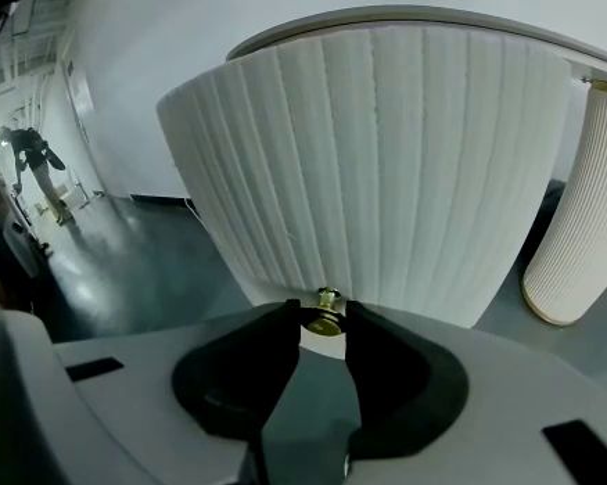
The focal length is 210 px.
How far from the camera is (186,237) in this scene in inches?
51.13

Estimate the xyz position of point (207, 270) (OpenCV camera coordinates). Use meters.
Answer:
(-0.488, 0.154, 1.043)

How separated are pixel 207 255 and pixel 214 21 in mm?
1175

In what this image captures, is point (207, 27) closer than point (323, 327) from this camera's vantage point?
No

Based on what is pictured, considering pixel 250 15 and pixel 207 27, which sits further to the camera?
pixel 207 27

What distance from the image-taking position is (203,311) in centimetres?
86.5

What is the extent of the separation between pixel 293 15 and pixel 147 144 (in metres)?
1.434

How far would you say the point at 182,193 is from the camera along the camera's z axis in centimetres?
147.7

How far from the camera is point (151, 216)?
163.0 cm

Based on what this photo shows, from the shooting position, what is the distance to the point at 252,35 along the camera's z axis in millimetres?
583

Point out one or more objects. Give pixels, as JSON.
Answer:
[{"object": "small knob", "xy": [327, 313]}]

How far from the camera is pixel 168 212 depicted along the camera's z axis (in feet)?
5.280

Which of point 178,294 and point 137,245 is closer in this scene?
point 178,294

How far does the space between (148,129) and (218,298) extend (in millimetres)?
1308

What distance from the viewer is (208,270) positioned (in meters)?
1.039

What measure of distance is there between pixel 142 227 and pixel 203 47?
144.3 centimetres

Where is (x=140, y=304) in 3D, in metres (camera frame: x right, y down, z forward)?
(-0.850, 0.354, 0.973)

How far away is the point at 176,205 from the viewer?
5.382ft
